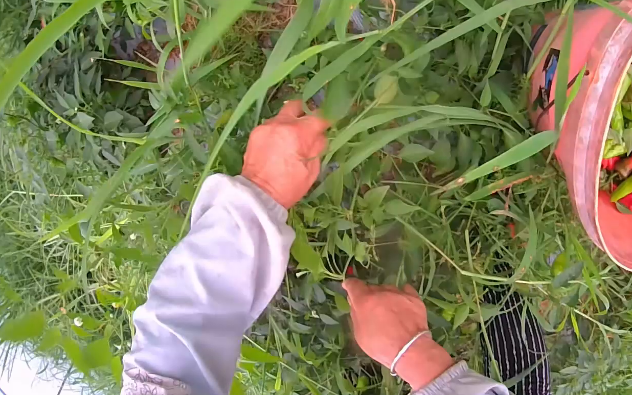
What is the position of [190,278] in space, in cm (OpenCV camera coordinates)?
(-11.2, 7.1, 25.3)

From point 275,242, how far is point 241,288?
0.181ft

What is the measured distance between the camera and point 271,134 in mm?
282

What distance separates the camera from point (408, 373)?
0.265 metres

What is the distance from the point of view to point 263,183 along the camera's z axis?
27.8 cm

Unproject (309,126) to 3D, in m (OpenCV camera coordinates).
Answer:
(-0.007, -0.064, 0.282)

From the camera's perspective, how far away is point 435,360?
262 millimetres

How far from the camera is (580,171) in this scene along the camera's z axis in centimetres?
19.6

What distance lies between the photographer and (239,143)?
347 millimetres

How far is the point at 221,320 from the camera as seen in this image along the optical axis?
25.6 centimetres

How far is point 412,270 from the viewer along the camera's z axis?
0.404 metres

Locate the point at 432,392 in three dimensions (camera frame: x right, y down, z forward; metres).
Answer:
(0.097, 0.189, 0.240)

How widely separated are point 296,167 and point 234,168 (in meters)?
0.088

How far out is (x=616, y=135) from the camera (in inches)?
9.15

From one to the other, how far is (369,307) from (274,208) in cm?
14.2
